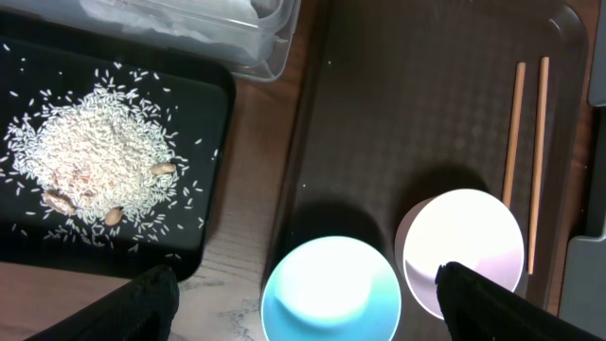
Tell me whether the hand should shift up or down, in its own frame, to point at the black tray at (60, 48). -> up
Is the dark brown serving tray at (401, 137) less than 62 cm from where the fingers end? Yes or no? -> yes
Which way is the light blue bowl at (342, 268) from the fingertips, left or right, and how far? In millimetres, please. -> right by 36 mm
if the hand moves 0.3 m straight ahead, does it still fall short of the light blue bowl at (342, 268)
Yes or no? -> no
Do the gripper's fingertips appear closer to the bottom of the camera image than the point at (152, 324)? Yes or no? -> no
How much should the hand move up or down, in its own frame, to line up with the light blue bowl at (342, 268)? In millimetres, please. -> down by 141 mm
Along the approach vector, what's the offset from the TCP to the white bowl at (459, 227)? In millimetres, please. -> 186 mm
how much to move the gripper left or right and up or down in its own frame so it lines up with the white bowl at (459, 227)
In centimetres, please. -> right by 15.9 cm, down by 11.8 cm
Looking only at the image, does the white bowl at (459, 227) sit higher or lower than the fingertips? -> higher
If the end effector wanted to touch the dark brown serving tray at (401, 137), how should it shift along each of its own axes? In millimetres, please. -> right by 99 mm, down by 37 mm, forward by 231 mm
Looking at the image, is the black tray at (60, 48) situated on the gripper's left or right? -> left
